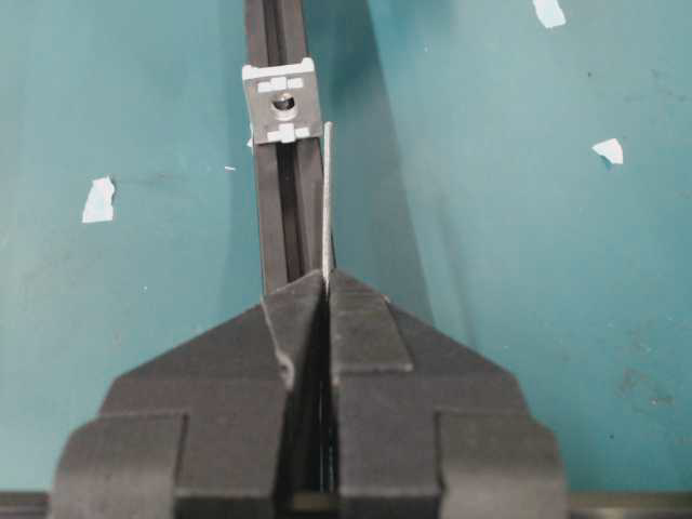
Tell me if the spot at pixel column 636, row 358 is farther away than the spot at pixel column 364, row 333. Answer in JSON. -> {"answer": true}
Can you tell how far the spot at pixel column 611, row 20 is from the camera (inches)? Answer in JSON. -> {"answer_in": 10.9}
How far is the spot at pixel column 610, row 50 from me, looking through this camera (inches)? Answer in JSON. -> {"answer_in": 10.6}
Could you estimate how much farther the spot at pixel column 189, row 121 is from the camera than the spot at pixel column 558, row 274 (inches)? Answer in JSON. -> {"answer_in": 1.5}
